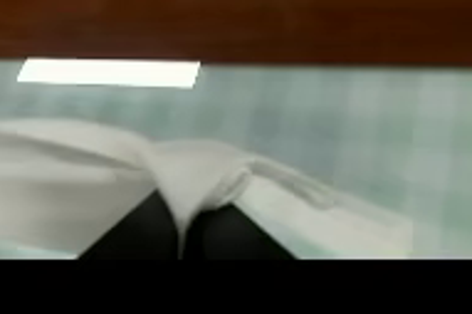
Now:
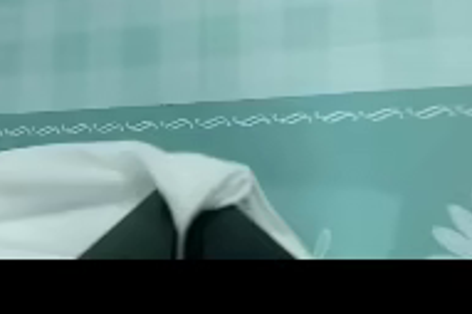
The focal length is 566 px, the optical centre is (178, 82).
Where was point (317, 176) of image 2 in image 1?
out of view
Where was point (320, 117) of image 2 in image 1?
out of view
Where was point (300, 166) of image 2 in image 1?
out of view
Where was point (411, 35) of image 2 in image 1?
out of view
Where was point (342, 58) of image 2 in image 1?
out of view
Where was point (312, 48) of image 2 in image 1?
out of view
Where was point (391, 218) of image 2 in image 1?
out of view
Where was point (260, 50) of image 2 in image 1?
out of view
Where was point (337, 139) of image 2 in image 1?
out of view
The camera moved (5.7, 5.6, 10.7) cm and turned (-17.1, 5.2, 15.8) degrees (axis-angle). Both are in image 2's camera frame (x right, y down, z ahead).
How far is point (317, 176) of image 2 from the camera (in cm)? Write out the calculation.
Match in image 1: out of view, so can't triangulate
Depth by eye ≈ 45.0 cm
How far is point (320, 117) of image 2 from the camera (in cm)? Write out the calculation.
Match in image 1: out of view, so can't triangulate
Depth by eye ≈ 45.8 cm
